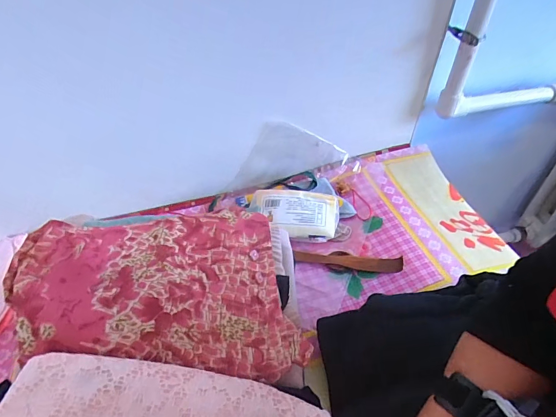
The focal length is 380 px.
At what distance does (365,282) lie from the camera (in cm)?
60.3

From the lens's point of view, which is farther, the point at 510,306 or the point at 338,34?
the point at 338,34

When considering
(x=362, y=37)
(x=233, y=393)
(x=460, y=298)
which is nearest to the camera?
(x=233, y=393)

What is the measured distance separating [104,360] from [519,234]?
1185mm

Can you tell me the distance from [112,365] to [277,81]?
43.5 centimetres

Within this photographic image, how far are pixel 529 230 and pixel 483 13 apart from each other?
781 millimetres

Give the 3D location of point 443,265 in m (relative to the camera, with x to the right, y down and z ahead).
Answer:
(0.264, 0.091, 0.602)

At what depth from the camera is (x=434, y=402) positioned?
0.366 meters

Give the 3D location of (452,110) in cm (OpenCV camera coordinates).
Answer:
(34.0, -19.0, 73.5)

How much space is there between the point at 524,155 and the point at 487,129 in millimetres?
184

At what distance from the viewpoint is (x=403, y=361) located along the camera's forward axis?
455 mm

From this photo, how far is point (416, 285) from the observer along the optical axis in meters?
0.586

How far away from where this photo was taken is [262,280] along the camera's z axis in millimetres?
410

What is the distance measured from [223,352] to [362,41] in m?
0.471

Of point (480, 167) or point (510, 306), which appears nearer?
point (510, 306)

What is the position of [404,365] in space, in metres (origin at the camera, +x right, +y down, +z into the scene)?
(0.151, 0.188, 0.453)

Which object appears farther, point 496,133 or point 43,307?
point 496,133

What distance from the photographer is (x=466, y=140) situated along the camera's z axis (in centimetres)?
92.2

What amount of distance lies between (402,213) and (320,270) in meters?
0.191

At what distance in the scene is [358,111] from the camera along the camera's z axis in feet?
2.396

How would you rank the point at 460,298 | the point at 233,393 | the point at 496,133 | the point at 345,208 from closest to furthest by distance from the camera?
the point at 233,393 < the point at 460,298 < the point at 345,208 < the point at 496,133

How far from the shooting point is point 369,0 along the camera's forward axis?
47.9 cm

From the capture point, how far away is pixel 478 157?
3.199 ft
